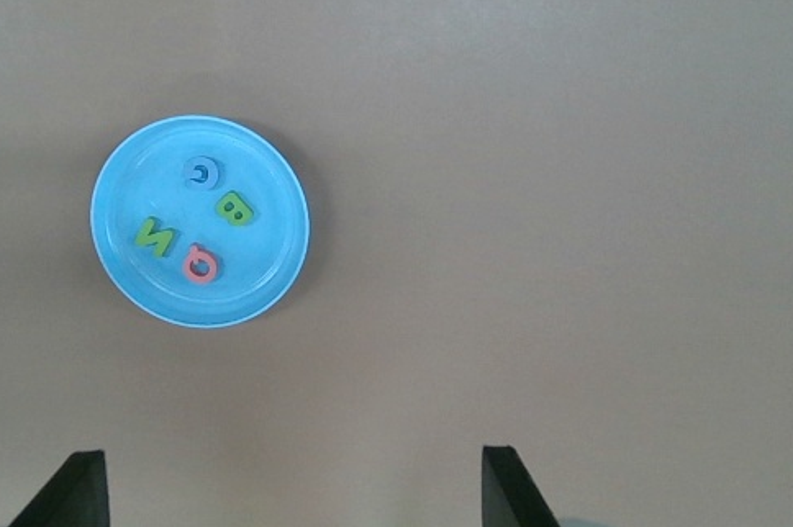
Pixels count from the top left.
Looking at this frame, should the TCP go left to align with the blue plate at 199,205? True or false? true
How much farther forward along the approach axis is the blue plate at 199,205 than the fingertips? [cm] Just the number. 43.2
